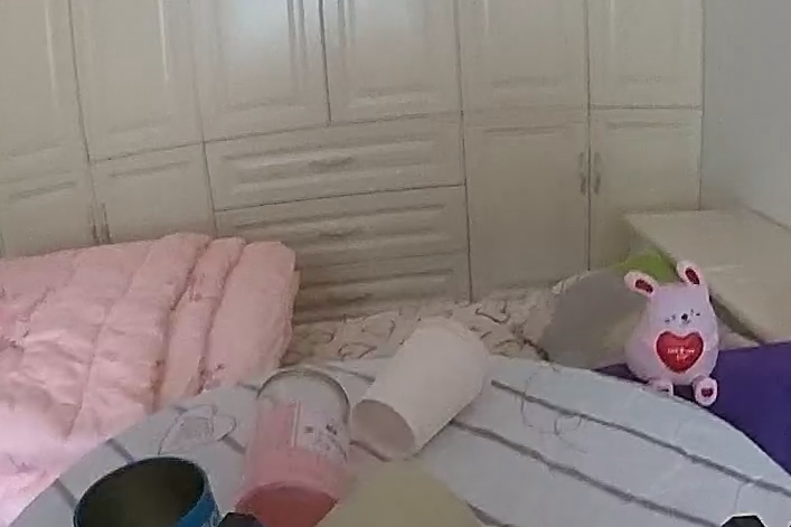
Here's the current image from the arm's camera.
Query: Going left to right through the image, is the white paper cup at (x=435, y=374) the first of the white paper cup at (x=435, y=374) and the blue steel cup at (x=119, y=516) you would count?
Result: no
Query: Suppose both were swapped for identical balls at the same spots. Which ball would appear larger, the white paper cup at (x=435, y=374) or the blue steel cup at (x=119, y=516)?
Result: the blue steel cup
Query: Someone named the side of the blue steel cup at (x=119, y=516) that the white paper cup at (x=435, y=374) is on and got it right. Which side did they name, right or left?
Result: right
Query: With y growing downward, would a filter keeping objects whose y is smaller than the y of the blue steel cup at (x=119, y=516) keep the white paper cup at (x=435, y=374)?
Result: yes
Query: Picture a shutter sliding up over the image from the bottom. Which gets covered first: the blue steel cup at (x=119, y=516) or the white paper cup at (x=435, y=374)?
Result: the blue steel cup
